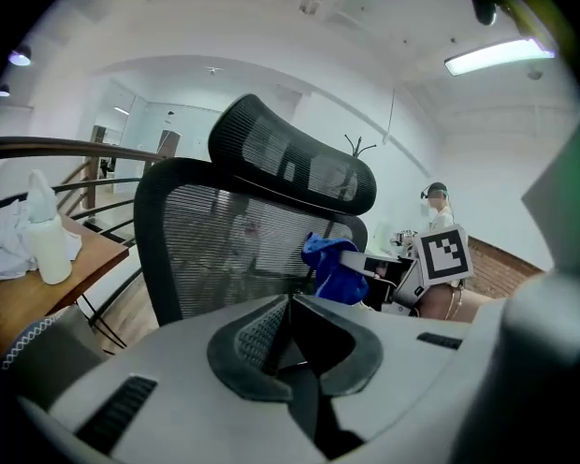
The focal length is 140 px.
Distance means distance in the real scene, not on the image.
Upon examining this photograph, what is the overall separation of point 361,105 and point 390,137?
55.5 centimetres

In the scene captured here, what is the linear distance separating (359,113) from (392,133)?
0.535 m

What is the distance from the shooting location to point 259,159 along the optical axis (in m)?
0.208

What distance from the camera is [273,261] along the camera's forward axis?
0.289m

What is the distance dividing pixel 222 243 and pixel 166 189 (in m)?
0.123

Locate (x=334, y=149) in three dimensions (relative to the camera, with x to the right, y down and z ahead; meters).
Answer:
(0.109, -0.202, 0.307)

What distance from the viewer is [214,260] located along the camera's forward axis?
227mm

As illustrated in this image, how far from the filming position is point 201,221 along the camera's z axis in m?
0.204

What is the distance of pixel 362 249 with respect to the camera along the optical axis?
1.328ft

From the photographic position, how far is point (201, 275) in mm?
217

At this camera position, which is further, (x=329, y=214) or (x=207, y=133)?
(x=207, y=133)

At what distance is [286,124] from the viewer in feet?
0.743

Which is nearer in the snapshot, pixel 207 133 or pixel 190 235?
pixel 190 235

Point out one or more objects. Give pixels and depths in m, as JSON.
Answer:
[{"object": "blue cloth", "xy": [333, 267], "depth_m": 0.239}]

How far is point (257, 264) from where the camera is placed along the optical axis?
27.1 centimetres

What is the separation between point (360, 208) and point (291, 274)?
23.1 cm

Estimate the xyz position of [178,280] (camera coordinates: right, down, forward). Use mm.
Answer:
(-185, 82, 193)

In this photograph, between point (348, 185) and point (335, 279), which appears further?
point (348, 185)
